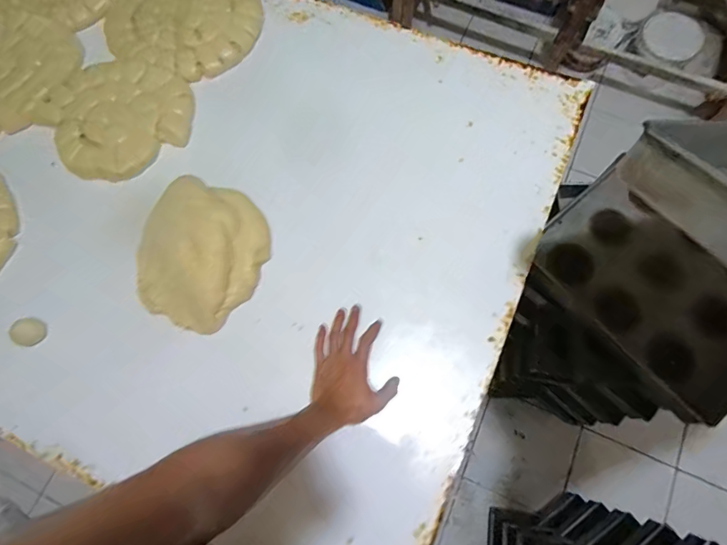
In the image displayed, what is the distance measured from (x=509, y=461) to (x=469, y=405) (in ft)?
2.847

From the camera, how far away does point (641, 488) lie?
139.0cm

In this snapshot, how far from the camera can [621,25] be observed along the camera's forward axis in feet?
5.471

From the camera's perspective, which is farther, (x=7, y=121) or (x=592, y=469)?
(x=592, y=469)

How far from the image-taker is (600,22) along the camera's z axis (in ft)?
5.340

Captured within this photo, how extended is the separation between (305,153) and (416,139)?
0.214m

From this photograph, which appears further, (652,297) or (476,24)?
(476,24)

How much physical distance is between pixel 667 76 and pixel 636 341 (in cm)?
130.7

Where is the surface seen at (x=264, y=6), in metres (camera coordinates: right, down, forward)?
(-0.208, -0.561, 0.904)

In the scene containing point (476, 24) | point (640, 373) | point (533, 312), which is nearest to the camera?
point (640, 373)

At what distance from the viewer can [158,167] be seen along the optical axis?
81.5cm

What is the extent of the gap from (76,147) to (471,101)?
2.499 ft

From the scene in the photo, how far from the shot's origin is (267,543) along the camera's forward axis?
62.3 cm

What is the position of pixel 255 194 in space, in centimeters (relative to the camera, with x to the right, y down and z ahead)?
(-20.2, -14.7, 80.7)

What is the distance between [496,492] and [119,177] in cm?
134.6

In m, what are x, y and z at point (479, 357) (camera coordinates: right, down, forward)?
(0.187, 0.137, 0.696)

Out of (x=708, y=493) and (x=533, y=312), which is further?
(x=708, y=493)

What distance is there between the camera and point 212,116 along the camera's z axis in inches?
33.44

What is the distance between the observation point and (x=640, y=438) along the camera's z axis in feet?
4.423

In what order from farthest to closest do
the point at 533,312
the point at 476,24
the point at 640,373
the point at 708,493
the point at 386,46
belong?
the point at 476,24, the point at 708,493, the point at 533,312, the point at 386,46, the point at 640,373

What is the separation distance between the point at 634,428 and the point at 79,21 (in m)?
1.811

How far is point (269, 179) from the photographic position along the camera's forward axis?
819mm

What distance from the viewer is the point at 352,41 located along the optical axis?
2.962ft
